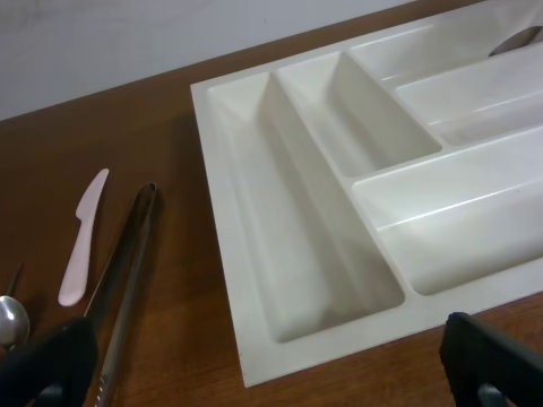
[request] From this vantage point, how far off is the container at <282, 282>?
[reply] Approximately 26.2cm
